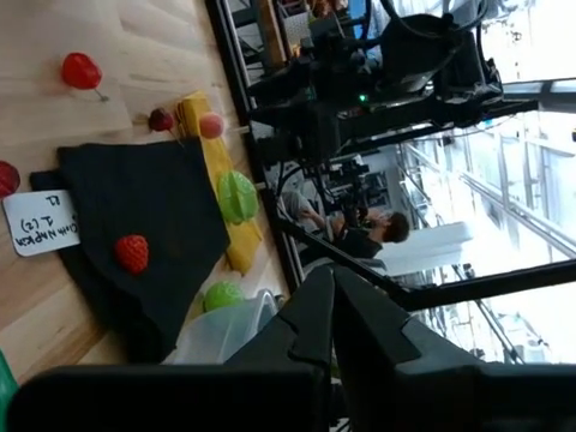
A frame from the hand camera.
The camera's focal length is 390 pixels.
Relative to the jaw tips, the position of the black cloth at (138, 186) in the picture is higher.
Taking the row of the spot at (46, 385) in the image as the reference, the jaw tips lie above it.
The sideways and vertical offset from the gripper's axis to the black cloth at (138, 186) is 5.9 inches left and 1.2 inches down.
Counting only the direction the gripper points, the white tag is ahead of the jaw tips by 4.6 inches.
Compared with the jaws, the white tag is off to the left.
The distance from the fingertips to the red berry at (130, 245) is 8.7 inches.
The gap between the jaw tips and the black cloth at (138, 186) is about 10.6 inches.
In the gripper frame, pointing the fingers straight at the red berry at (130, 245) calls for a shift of 5.4 inches left and 2.3 inches down.
